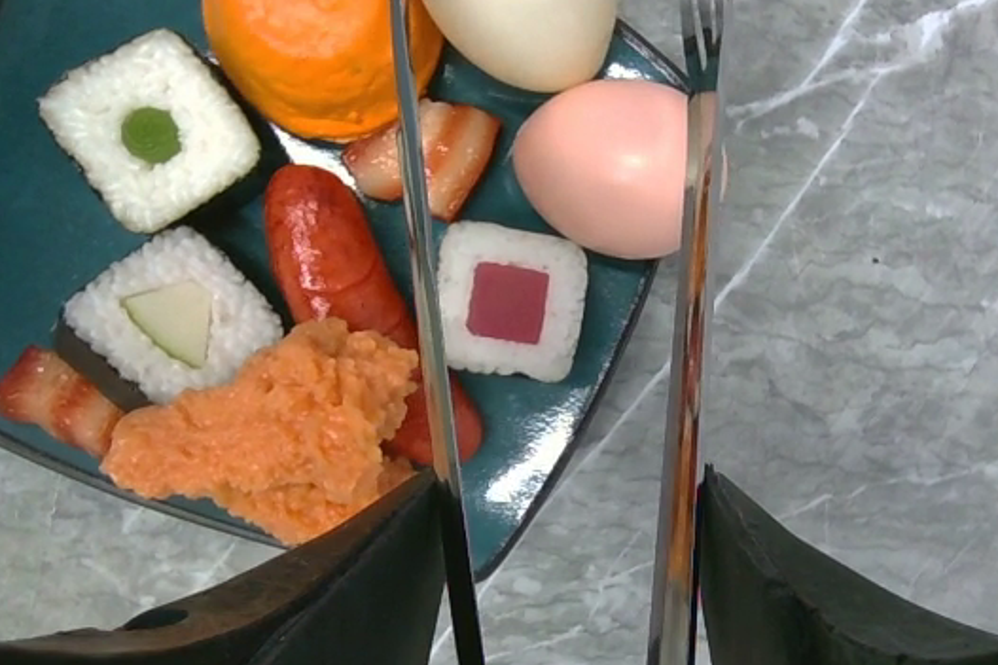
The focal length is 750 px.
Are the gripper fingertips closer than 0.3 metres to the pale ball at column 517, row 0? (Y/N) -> Y
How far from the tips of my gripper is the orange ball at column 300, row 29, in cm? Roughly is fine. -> 13
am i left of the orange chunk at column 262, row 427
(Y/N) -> N
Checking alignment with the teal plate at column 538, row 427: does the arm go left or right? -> left
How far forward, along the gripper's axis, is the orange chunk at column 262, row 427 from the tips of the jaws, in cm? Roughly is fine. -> 2
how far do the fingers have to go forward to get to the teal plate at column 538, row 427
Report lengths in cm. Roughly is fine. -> 6
